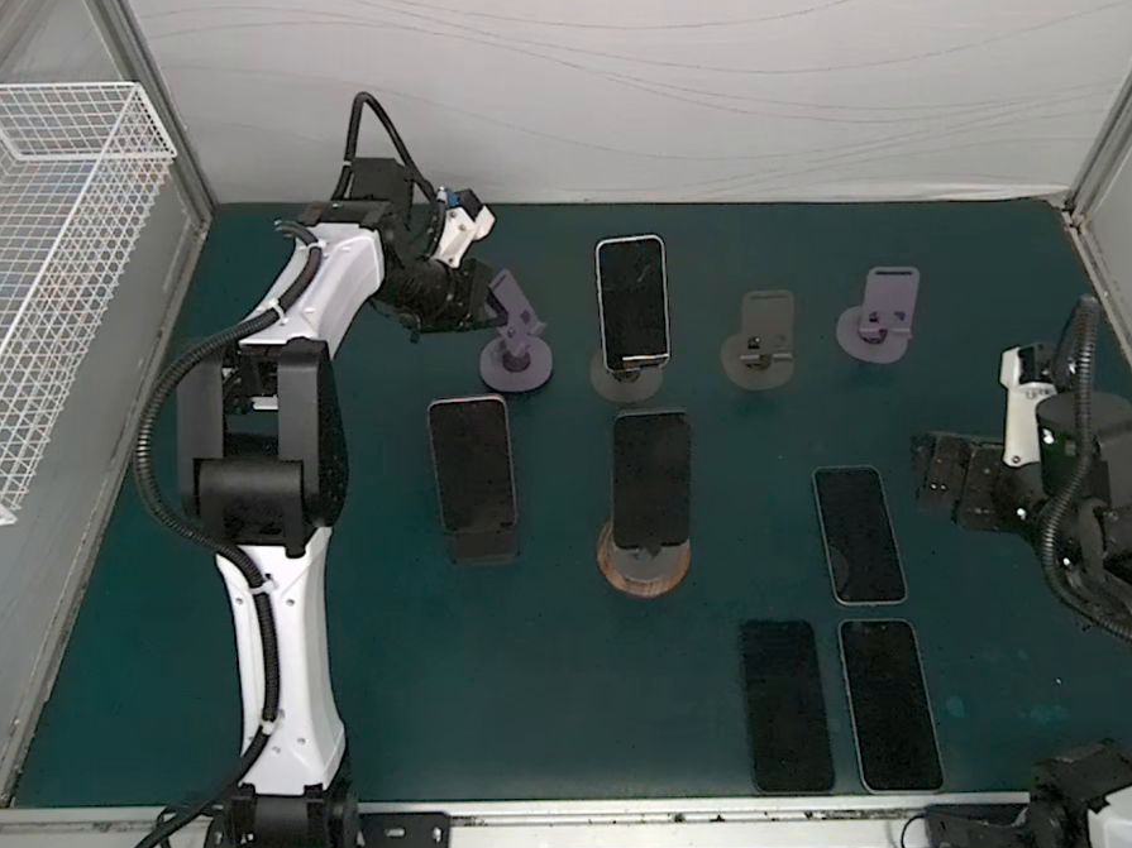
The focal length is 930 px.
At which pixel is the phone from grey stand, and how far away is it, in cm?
(885, 679), 84.2 cm
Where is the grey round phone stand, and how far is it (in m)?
(758, 355), 1.041 m
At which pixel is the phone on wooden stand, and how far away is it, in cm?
(652, 446), 82.5 cm
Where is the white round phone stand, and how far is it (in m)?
(633, 382), 1.065 m
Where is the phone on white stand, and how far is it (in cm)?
(629, 271), 98.0 cm
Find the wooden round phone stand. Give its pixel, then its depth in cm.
(640, 573), 91.1 cm
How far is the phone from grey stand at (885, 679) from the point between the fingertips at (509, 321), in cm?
51.0
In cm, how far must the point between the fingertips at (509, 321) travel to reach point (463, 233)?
11.3
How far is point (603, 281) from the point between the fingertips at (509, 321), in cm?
11.4
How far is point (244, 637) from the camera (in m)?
0.616
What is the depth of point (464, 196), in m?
0.967
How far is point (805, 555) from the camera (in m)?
0.927
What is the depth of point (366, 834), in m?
0.758
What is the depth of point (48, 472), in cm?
63.6
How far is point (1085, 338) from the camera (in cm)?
55.7
